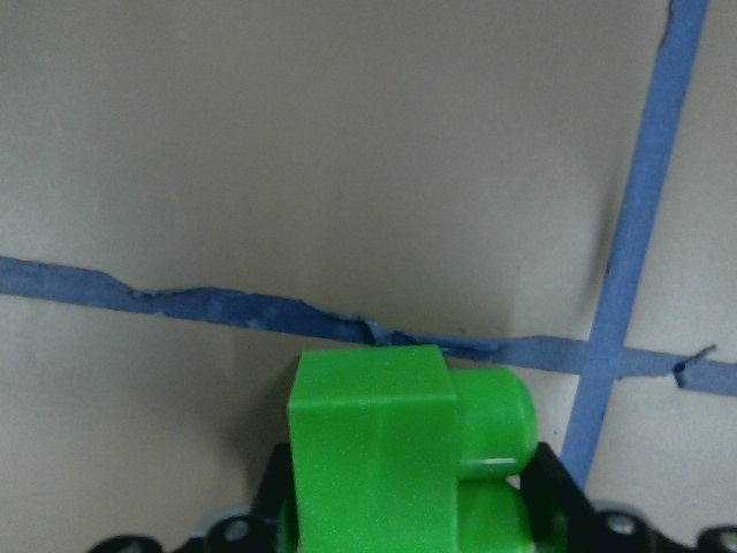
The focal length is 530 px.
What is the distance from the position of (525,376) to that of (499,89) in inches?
3.04

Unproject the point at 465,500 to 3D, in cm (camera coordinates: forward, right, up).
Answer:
(13.3, 2.3, -5.7)

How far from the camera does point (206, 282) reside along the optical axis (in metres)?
0.142

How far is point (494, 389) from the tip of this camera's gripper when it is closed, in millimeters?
48

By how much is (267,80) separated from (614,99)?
86 millimetres

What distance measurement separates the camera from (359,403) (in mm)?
115

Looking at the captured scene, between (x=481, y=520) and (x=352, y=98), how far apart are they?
0.109 m

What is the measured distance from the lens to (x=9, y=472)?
6.03 inches

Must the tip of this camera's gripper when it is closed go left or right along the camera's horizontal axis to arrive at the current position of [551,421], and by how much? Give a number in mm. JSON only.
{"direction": "right", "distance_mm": 39}

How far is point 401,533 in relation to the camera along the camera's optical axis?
0.400ft

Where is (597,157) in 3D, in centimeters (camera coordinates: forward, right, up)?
(13.6, 5.7, 3.0)

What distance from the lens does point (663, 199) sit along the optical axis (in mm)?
139

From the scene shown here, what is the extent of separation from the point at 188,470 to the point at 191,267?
0.198 feet

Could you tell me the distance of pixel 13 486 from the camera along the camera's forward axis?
6.08 inches

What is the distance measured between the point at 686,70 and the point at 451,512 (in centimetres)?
12.1

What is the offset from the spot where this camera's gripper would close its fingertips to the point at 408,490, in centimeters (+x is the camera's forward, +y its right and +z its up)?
(-4.0, -0.3, 1.1)

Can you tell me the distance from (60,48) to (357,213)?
0.082 meters

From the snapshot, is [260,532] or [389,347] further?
[389,347]

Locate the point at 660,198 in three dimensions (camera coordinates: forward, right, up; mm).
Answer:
(139, 74, 19)

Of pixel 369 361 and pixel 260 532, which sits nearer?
pixel 260 532

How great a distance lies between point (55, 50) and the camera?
0.128 m

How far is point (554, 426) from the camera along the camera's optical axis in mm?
153

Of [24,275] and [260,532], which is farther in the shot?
[24,275]

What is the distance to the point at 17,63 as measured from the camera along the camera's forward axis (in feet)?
0.422
